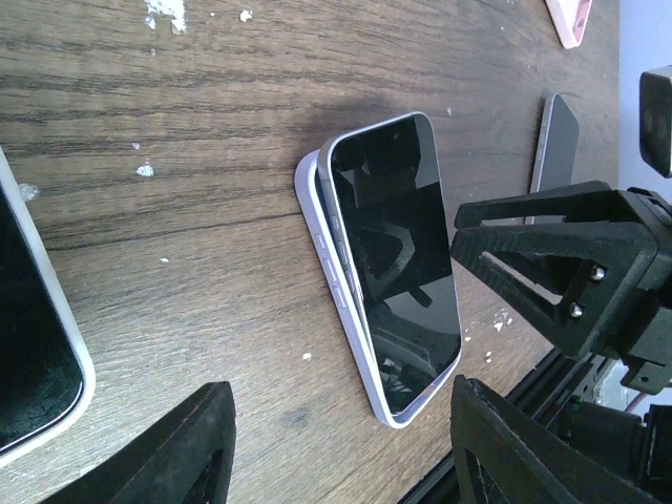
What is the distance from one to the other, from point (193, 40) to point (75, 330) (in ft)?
0.34

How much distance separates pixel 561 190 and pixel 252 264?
16.8cm

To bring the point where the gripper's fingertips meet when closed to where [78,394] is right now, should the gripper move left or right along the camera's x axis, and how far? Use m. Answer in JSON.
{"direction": "left", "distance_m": 0.073}

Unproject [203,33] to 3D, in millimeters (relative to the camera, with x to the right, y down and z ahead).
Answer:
(-49, -79, 145)

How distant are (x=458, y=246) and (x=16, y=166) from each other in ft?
0.57

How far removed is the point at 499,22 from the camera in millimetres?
300

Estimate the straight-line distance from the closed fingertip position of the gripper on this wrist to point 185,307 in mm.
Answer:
77

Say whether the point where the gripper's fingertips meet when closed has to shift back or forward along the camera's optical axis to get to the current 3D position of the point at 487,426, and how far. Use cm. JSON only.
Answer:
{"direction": "back", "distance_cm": 2.3}

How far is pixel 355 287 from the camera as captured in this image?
0.18 metres

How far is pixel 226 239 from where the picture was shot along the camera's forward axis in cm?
15.6

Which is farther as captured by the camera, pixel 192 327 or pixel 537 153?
pixel 537 153

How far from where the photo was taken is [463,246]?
0.20 m

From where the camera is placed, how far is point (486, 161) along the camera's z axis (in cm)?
29.5

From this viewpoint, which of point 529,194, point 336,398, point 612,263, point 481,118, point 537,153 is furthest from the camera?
point 537,153

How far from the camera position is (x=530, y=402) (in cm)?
37.7

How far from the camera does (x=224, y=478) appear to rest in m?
0.09

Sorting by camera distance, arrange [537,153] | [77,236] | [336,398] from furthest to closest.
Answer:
[537,153], [336,398], [77,236]

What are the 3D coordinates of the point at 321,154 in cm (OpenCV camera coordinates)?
(-0.7, -4.1, 16.6)

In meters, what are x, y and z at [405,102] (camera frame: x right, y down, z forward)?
(0.036, -0.085, 0.228)

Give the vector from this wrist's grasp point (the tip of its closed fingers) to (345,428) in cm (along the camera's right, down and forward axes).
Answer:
(0.2, 5.2, 11.1)

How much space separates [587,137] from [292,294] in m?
0.44

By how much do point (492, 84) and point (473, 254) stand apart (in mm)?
164

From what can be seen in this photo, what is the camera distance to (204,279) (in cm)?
15.0

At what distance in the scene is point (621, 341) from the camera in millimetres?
182

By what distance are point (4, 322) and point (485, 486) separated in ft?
0.39

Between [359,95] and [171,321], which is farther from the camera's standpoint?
[359,95]
